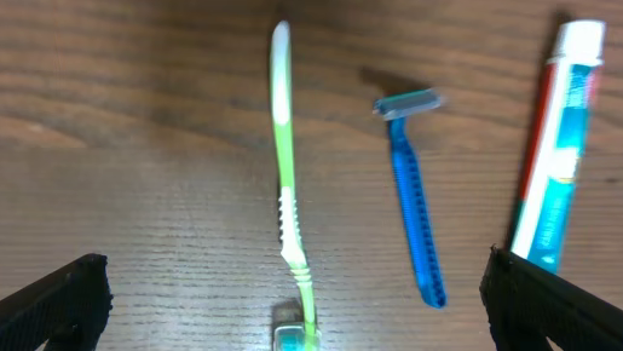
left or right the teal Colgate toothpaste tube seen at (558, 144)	Right.
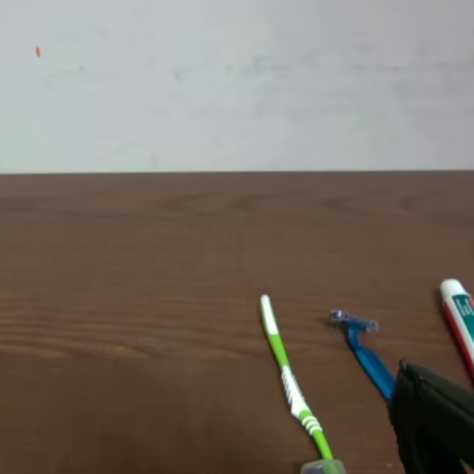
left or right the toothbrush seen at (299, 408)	Right.
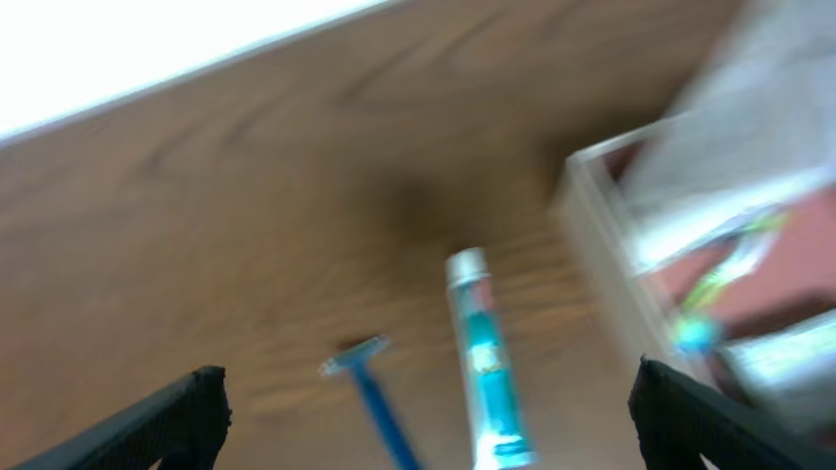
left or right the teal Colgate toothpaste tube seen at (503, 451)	Right.
